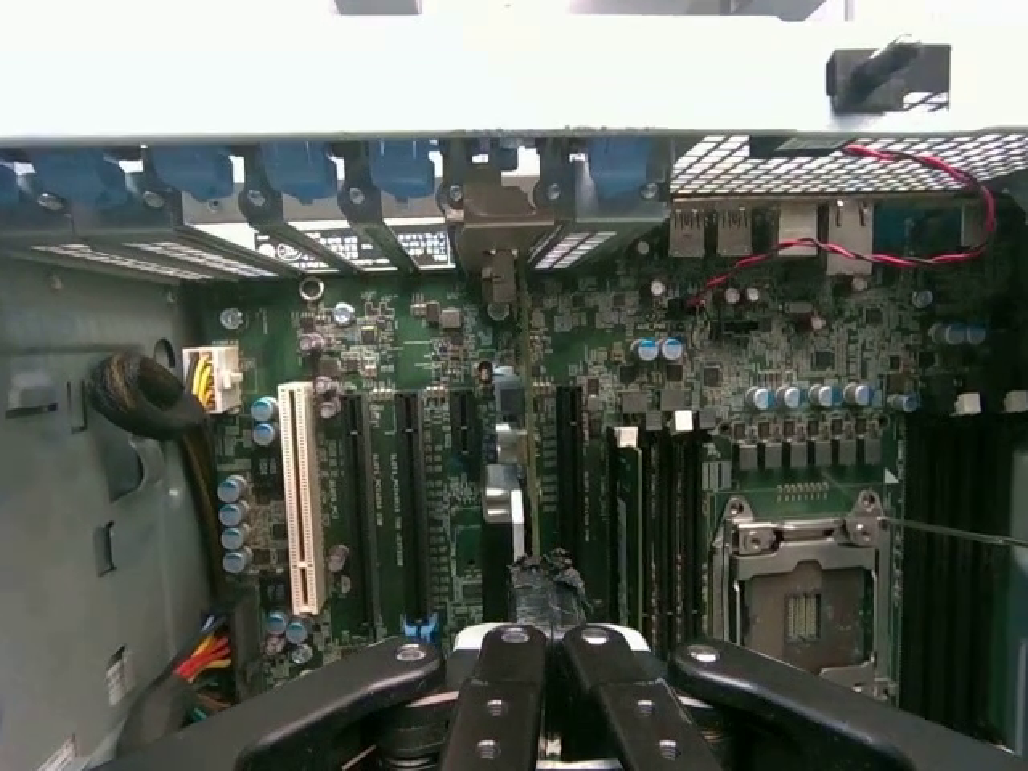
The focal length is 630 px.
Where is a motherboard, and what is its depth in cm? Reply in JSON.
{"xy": [669, 434], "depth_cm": 24.3}
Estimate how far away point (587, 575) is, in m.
0.251
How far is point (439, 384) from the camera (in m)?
0.243
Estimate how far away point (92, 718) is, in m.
0.172
